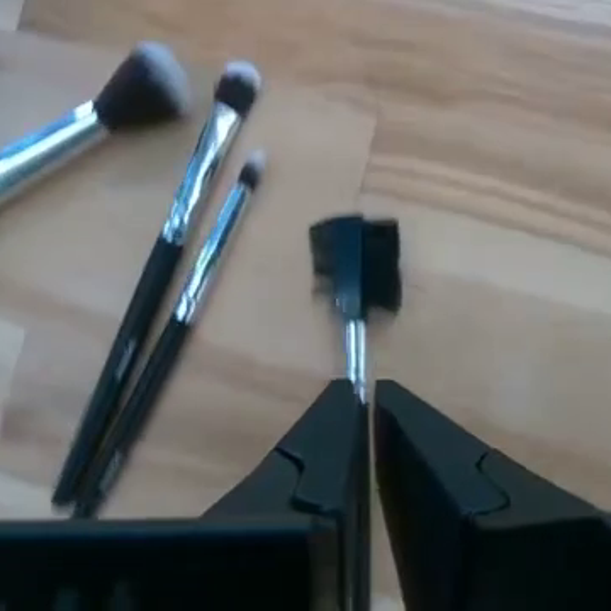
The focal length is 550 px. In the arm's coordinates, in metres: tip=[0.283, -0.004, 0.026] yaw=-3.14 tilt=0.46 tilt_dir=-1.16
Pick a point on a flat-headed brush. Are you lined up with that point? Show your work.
Flat-headed brush: at (357, 291)
Going straight down, the gripper lands at: (387, 384)
Error right in the image ≈ -0.008 m
Error up in the image ≈ 0.025 m
Image right, in the arm's axes = (cos(yaw), sin(yaw)) = (cos(-3.14), sin(-3.14)) = (-1.000, -0.002)
Image up, in the arm's axes = (-sin(yaw), cos(yaw)) = (0.002, -1.000)
Move = error right × image right + error up × image up = -0.008 × (-1.000, -0.002) + 0.025 × (0.002, -1.000) = (0.008, -0.025) m
Goal = tip + move = (0.283, -0.004) + (0.008, -0.025) = (0.291, -0.029) m
Length of the move = √(0.008² + (-0.025)²) = 0.026 m
Lined up (within 0.02 m)? 0.026 ≥ 0.02, so no
